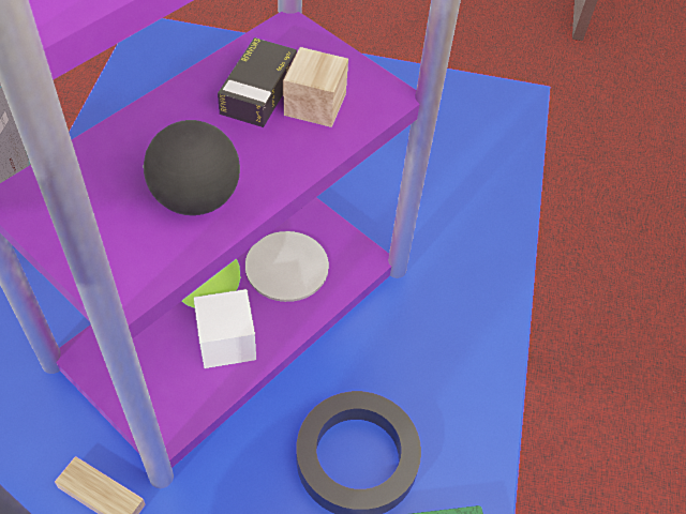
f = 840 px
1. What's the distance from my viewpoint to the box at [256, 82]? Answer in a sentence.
The box at [256, 82] sits about 0.653 meters away.
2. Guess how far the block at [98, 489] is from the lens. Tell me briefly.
About 0.722 meters from the camera.
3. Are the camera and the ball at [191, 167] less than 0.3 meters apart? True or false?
false
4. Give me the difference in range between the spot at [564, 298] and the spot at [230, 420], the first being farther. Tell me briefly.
Close to 1.101 meters.
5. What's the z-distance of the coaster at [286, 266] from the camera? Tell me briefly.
Around 0.860 meters.
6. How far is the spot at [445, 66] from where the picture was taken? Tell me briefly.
Approximately 0.651 meters.
